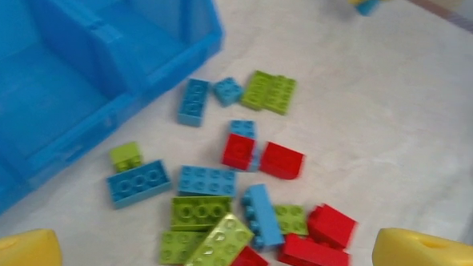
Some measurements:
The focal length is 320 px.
The lime green studded plastic brick at (222, 245) is located 21.7 cm from the end effector's fingertips.
With respect to the gripper tips, the lateral displacement of the long green brick at (253, 99) is 5.4 cm right.
I need to move sideways to line up with the lime green lego at (290, 215), and the move is 8.1 cm right.
The distance between the lens and the long green brick at (253, 99) is 43.1 cm.
